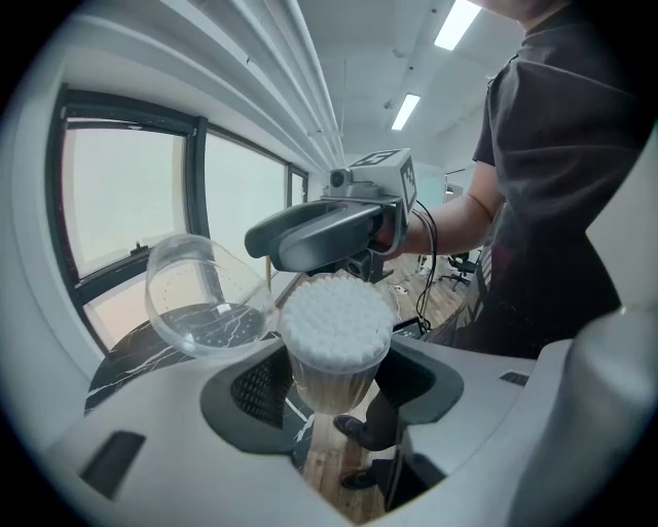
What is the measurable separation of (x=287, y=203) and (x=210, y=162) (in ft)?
5.050

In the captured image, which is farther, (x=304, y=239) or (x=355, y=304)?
(x=304, y=239)

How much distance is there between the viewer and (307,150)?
2.134 meters

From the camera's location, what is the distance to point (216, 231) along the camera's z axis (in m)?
1.124

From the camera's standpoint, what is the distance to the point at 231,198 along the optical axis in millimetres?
1251

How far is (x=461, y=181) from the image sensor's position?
2.888 meters

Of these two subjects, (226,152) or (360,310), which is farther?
(226,152)

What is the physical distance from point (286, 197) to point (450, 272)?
3302 mm

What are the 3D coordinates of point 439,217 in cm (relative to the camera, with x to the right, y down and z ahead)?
(18.0, -7.3, 22.1)

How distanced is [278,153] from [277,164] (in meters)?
0.219

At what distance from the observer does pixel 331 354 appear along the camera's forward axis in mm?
54

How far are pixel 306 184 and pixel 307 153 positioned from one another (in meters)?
0.941

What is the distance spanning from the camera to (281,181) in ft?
7.101

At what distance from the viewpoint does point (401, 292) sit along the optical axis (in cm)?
211.1

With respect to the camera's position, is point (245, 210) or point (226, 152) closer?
point (226, 152)

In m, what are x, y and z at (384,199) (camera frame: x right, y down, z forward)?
(0.051, -0.059, 0.137)

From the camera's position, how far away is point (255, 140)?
1.233 metres

